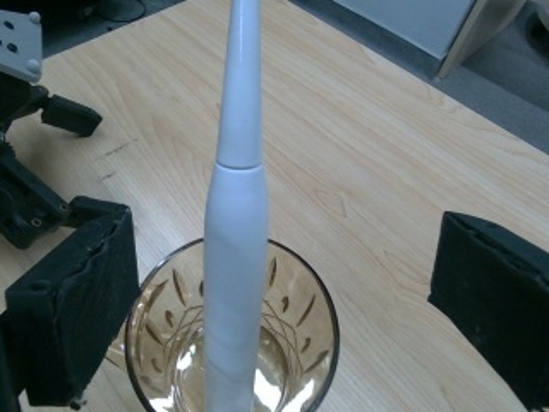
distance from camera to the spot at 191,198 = 0.281 meters
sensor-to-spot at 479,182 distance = 0.318 meters
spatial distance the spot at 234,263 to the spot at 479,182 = 0.263 meters
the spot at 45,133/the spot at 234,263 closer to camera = the spot at 234,263
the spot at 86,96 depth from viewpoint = 0.330 meters
